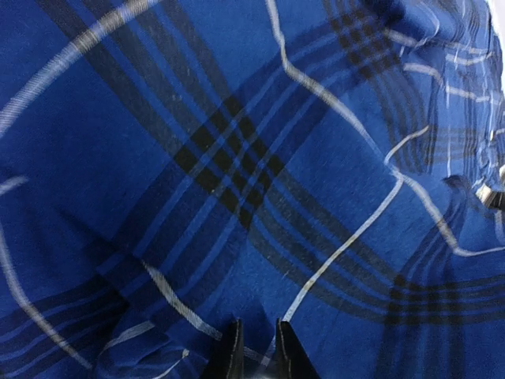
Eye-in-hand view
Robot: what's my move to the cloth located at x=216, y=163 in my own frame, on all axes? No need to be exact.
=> Left: 17 millimetres, up: 56 millimetres, forward: 34 millimetres
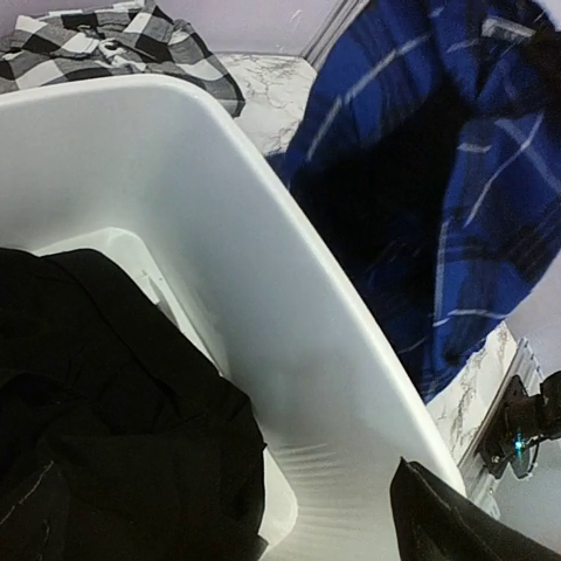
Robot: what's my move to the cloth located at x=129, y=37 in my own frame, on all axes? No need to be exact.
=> Left: 101 millimetres, up: 178 millimetres, forward: 353 millimetres
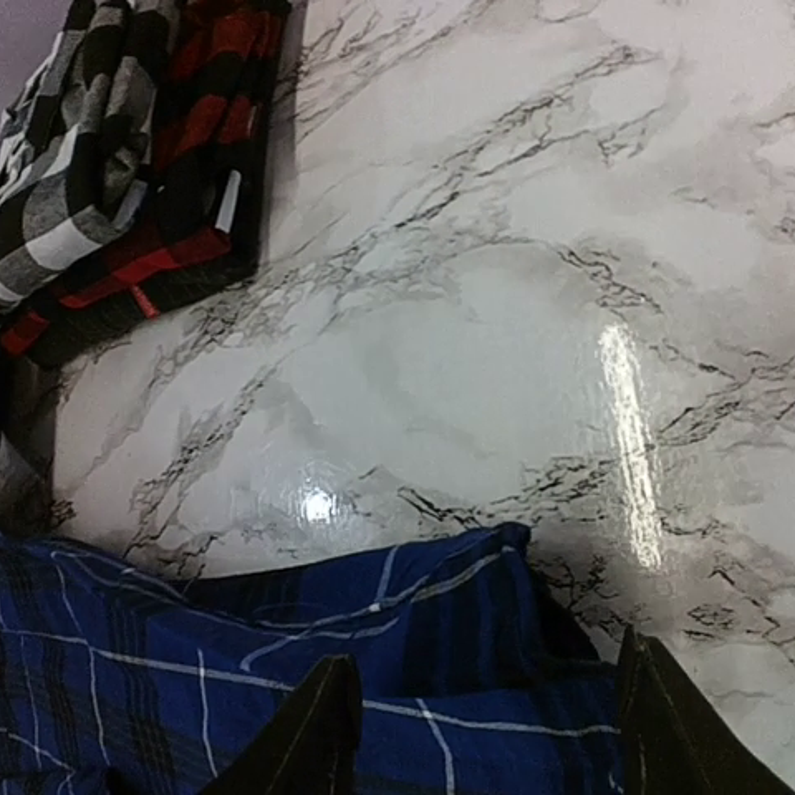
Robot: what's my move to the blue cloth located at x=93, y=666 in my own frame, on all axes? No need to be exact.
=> Left: 229 millimetres, down: 180 millimetres, forward: 108 millimetres
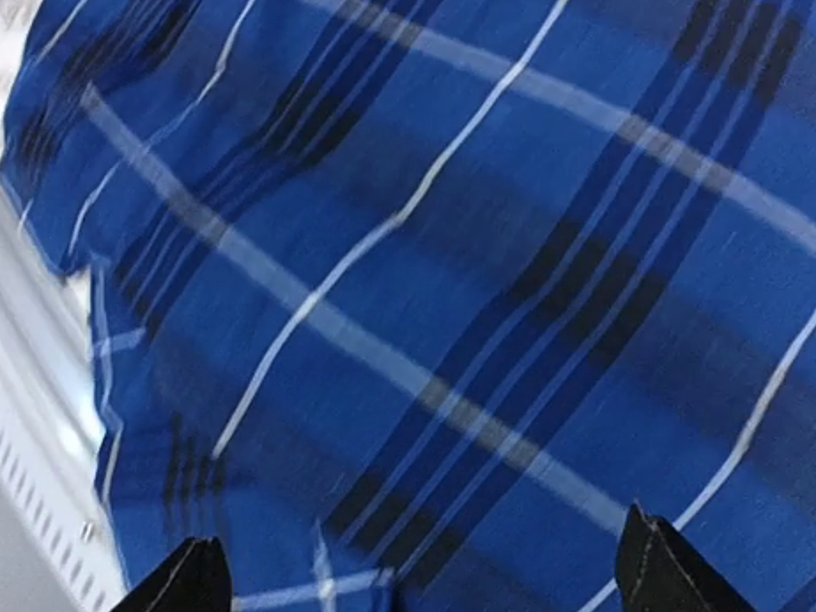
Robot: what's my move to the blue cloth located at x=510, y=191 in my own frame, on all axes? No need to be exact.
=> Right: 33 millimetres, up: 24 millimetres, forward: 119 millimetres
